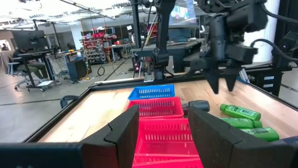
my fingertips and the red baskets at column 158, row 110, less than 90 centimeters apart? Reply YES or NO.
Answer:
YES
